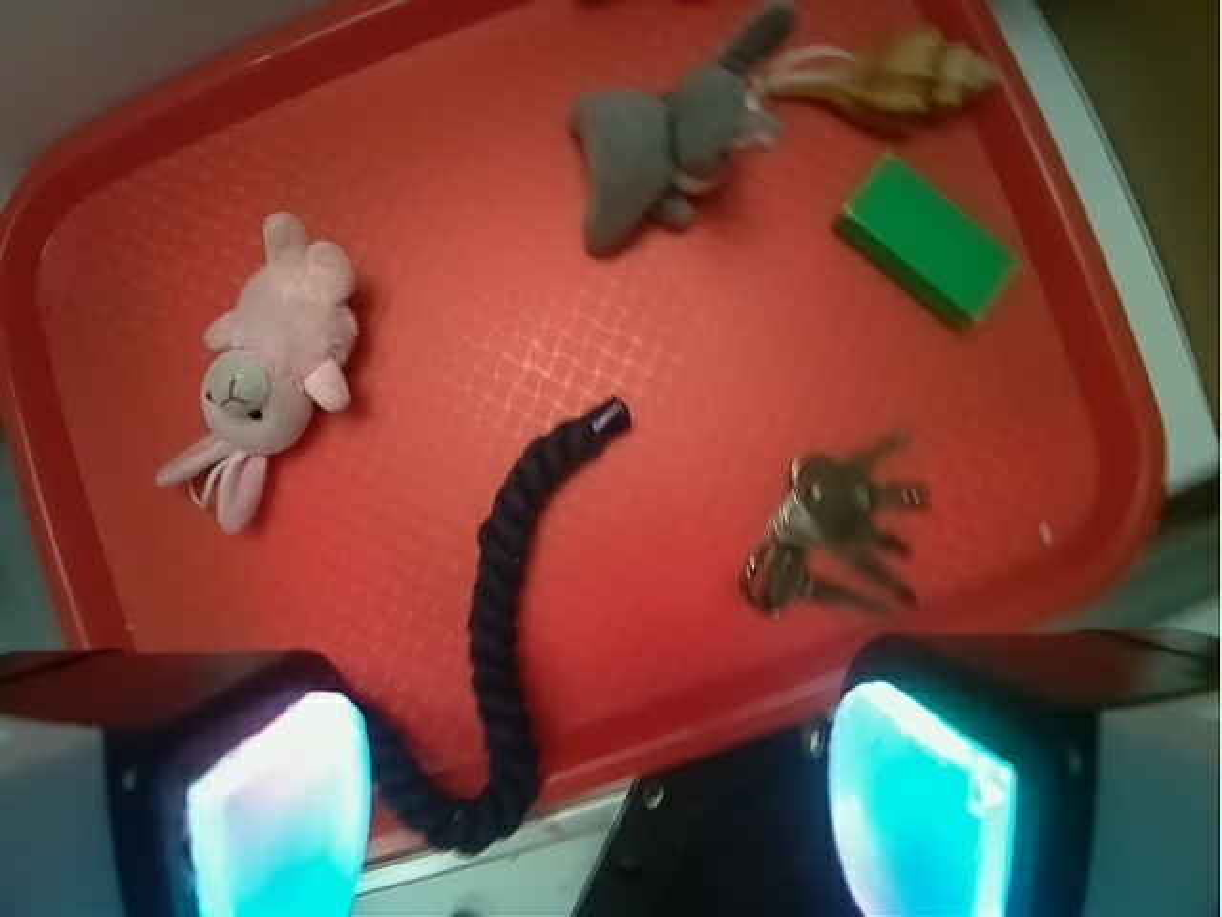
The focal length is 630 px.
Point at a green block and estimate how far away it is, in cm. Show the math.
Pixel: (898, 220)
Edge pixels: (860, 189), (995, 299)
Size in pixels = √((995 − 860)² + (299 − 189)²) = 174 px
Actual size ≈ 6.3 cm
Distance from the camera = focal length × actual size ÷ size in pixels = 630 × 6.3 ÷ 174 = 22.8 cm
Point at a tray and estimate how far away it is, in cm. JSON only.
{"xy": [401, 125], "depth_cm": 24.3}
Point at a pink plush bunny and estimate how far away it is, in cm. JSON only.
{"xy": [287, 339], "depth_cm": 21.2}
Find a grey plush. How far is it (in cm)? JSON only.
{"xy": [659, 151], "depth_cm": 20.7}
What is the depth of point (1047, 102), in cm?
23.6
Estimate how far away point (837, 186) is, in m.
0.236
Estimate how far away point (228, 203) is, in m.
0.245
